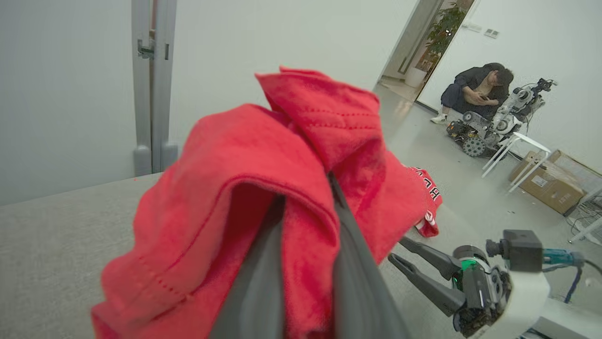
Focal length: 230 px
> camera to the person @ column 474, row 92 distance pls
2.851 m.
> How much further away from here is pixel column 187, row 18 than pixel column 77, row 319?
0.302 m.
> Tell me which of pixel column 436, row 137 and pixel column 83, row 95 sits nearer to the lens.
Pixel column 83, row 95.
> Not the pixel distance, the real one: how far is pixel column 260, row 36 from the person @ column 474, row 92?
3.255 m.
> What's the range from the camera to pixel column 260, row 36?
0.631 m.
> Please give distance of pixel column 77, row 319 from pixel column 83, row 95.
0.452 m.
